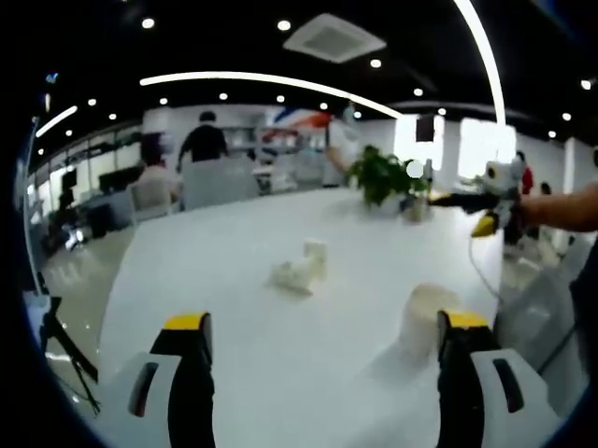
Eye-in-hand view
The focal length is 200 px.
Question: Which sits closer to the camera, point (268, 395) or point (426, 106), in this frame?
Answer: point (268, 395)

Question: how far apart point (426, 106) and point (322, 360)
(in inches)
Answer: 223.7

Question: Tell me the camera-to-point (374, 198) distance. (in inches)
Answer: 33.0

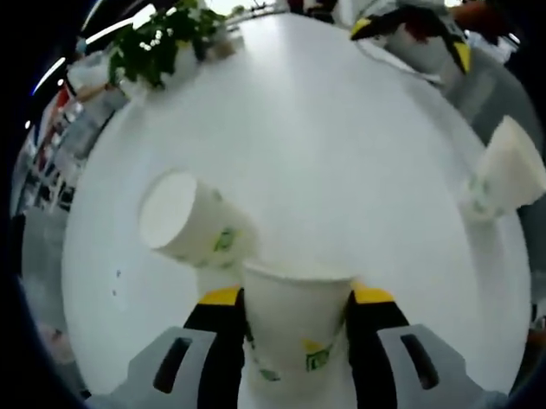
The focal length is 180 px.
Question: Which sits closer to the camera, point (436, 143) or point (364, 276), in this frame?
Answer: point (364, 276)

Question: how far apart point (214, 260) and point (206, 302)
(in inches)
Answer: 1.3

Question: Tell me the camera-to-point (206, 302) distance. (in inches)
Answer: 3.5

